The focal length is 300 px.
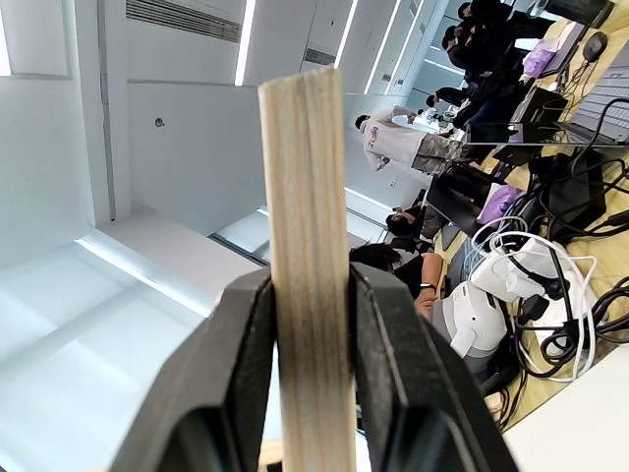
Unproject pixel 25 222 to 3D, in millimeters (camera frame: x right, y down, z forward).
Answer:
(-1623, -182, 1665)

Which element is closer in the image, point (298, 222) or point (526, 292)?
point (298, 222)

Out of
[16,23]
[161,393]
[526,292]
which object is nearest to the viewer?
[161,393]

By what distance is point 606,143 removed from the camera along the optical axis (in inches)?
20.24

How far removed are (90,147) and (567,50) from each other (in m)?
2.284

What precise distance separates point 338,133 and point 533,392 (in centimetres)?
51.1

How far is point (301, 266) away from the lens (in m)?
0.086

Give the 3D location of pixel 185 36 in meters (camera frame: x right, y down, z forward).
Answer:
(-0.859, -1.458, 1.995)

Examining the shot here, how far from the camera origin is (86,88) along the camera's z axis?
1.552 meters

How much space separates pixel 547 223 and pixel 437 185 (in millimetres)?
427

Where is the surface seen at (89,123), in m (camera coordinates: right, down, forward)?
(-1.240, -0.729, 1.651)

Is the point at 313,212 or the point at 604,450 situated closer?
the point at 313,212

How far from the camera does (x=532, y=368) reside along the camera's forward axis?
0.448 m

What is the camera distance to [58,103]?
4.978 feet

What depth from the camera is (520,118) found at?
91.6 cm

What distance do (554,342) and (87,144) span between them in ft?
7.212

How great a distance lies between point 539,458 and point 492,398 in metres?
0.137

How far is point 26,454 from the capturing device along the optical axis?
121.9 cm

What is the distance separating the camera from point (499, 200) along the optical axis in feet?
2.700

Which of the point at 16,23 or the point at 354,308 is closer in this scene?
the point at 354,308

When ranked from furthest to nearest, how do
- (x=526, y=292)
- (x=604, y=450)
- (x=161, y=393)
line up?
1. (x=526, y=292)
2. (x=604, y=450)
3. (x=161, y=393)

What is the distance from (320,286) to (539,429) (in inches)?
17.56

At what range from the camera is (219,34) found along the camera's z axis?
221.9 cm
